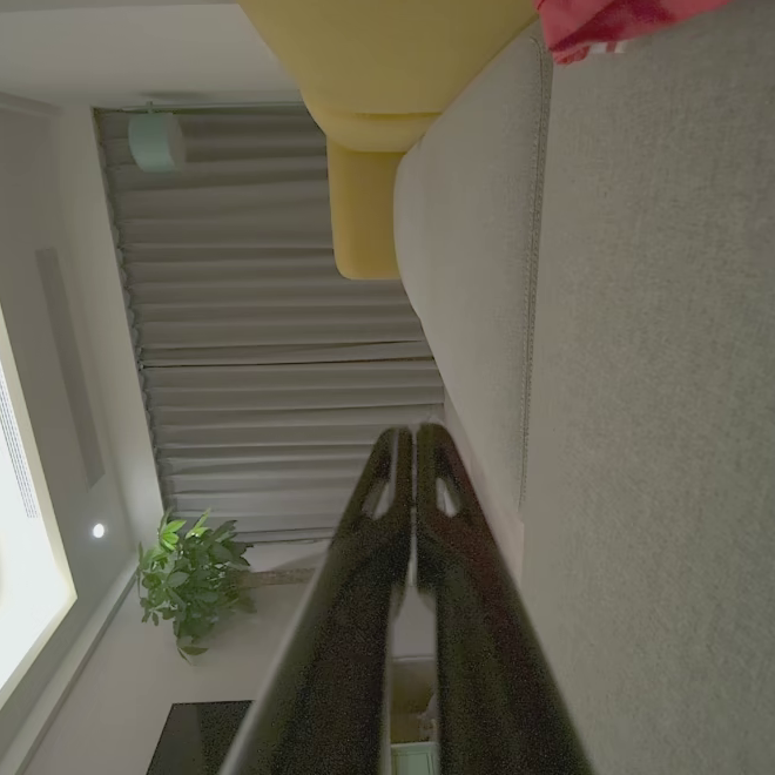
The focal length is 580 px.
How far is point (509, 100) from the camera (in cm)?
57.2
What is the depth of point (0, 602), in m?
2.966
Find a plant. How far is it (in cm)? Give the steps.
Position in the image: (190, 571)
Edges: (141, 590), (240, 581)
Span in the image = sqrt((240 - 141)**2 + (590 - 581)**2) = 99 px
Real span ~ 55.5 cm
Depth = focal length * real span / span in the image = 580 * 55.5 / 99 = 325.2 cm
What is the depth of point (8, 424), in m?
2.927
